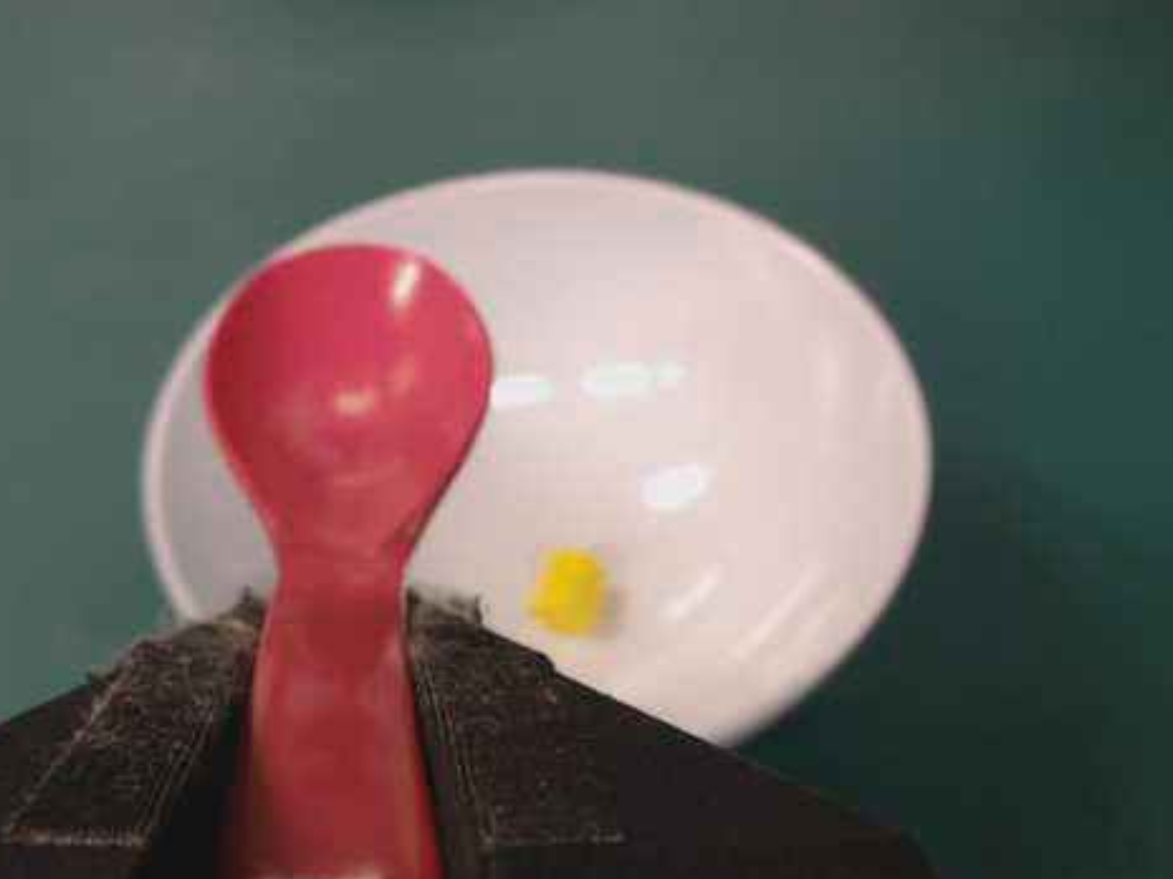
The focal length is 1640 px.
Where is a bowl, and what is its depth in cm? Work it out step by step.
Location: (709, 428)
Edges: (481, 599), (717, 201)
Size in the image = sqrt((717 - 481)^2 + (599 - 201)^2) = 463 px
Real size ≈ 10.1 cm
Distance from the camera = focal length * real size / size in the image = 1640 * 10.1 / 463 = 35.8 cm
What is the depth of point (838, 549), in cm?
32.3
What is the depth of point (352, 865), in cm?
11.2
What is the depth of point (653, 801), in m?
0.100
